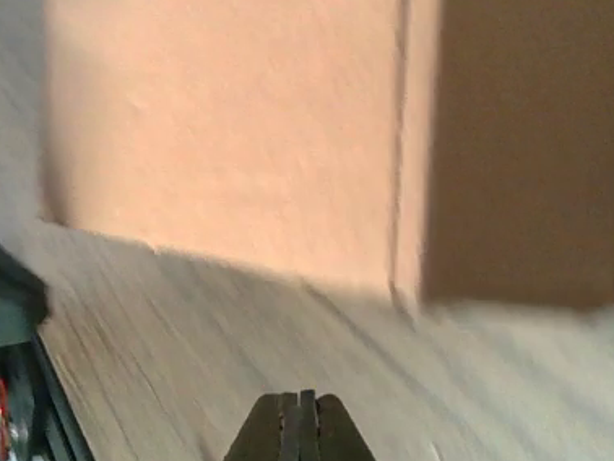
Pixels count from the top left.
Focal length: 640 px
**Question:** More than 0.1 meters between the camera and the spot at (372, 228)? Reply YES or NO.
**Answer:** NO

